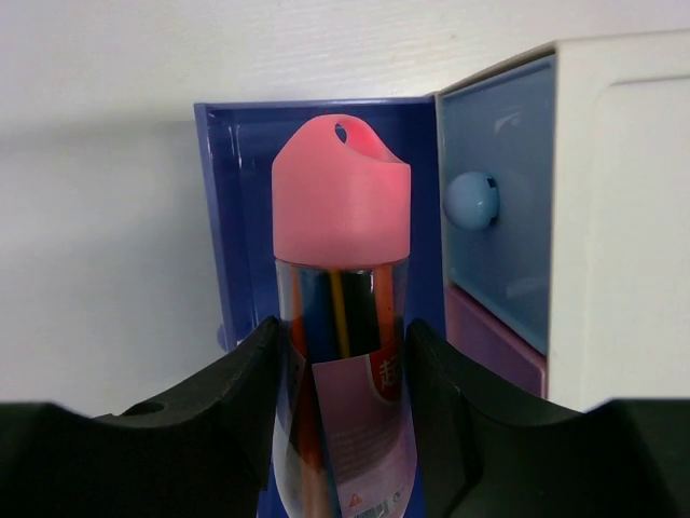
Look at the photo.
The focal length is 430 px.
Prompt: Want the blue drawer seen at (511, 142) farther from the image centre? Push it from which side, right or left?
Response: left

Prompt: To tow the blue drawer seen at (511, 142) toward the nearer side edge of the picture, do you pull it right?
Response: yes

